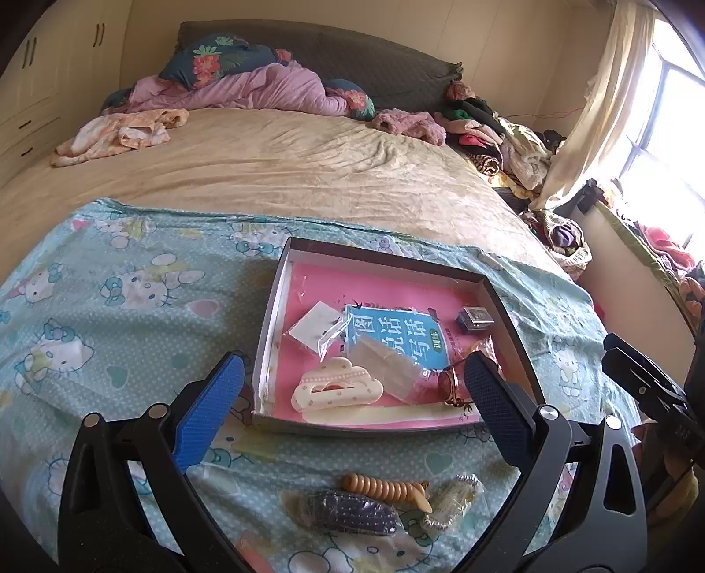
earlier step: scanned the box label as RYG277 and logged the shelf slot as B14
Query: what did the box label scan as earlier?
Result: the box label scanned as RYG277.
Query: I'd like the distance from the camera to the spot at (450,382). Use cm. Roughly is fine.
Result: 24 cm
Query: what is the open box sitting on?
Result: the blue hello kitty sheet
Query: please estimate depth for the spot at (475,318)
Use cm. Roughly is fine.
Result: 33 cm
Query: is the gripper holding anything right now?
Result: no, its jaws are open and not holding anything.
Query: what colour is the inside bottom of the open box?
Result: pink
